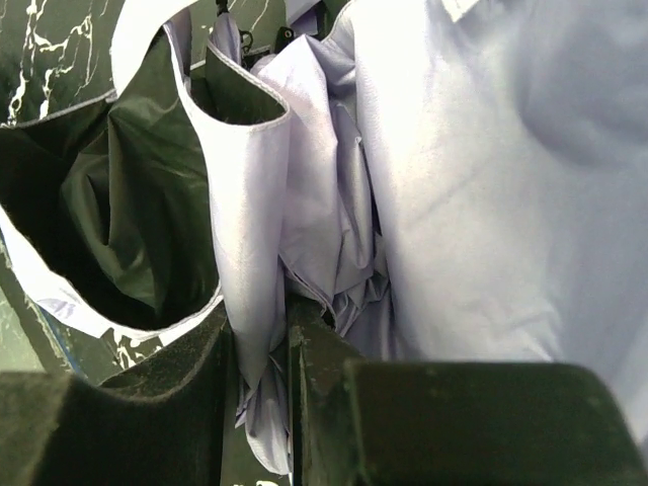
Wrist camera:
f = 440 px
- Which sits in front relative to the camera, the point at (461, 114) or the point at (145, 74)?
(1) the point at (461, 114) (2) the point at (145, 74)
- 2
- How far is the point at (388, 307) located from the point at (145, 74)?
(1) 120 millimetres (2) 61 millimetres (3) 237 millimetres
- 1
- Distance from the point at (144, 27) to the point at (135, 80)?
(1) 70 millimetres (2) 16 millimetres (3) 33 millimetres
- 2
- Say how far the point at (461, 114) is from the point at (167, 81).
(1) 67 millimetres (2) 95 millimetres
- 2
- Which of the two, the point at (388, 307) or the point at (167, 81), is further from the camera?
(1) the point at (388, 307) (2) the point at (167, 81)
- 1
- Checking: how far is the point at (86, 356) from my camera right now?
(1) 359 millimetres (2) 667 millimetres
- 1
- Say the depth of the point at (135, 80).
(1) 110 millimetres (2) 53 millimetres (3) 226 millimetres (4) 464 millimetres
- 1
